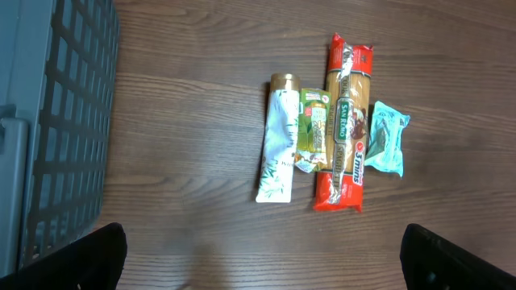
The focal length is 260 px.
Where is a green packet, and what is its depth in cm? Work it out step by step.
Pixel: (310, 161)
Edges: (310, 172), (315, 89)
Size in the image = √((315 - 310)² + (172 - 89)²) = 83 px
Actual size ≈ 13.8 cm
Distance from the camera = focal length × actual size / size in the image = 260 × 13.8 / 83 = 43.2 cm
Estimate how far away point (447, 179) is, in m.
0.531
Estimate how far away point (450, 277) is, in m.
0.066
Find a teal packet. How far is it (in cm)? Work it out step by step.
Pixel: (384, 157)
Edges: (383, 171), (393, 109)
Size in the image = √((393 - 383)² + (171 - 109)²) = 63 px
Actual size ≈ 11.9 cm
Distance from the camera = focal length × actual size / size in the image = 260 × 11.9 / 63 = 49.1 cm
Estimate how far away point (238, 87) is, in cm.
45.5
